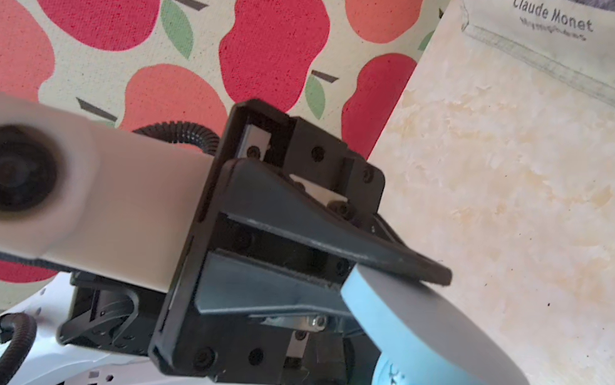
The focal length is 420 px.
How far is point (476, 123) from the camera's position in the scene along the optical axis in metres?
0.50

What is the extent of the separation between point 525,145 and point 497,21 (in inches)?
5.49

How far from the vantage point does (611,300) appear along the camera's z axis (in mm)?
306

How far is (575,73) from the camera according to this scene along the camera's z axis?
38.6 centimetres

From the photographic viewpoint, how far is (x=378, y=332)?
0.09m

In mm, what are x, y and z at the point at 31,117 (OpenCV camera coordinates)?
(-59, -15, 113)

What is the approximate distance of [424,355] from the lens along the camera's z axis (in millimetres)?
83

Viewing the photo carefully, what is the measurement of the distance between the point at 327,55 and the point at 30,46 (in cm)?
35.1

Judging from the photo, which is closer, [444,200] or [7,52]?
[444,200]

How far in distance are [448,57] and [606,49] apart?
0.857 feet

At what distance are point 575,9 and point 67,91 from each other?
579mm

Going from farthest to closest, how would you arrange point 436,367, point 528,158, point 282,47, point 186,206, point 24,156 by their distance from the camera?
point 282,47 → point 528,158 → point 186,206 → point 24,156 → point 436,367

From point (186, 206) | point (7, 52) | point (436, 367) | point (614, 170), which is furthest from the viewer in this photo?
point (7, 52)

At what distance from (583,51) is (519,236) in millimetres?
180

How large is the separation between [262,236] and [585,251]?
1.097ft

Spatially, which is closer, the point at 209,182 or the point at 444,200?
the point at 209,182

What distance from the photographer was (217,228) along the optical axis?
0.14m

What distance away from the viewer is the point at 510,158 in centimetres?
43.6

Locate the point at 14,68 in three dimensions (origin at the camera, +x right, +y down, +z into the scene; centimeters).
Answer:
(-31.7, -12.8, 57.8)

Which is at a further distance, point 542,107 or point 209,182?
point 542,107

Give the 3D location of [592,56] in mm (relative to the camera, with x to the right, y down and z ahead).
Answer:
(269, -123, 353)

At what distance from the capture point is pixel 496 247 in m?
0.42

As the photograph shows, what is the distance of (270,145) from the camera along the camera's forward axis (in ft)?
0.53
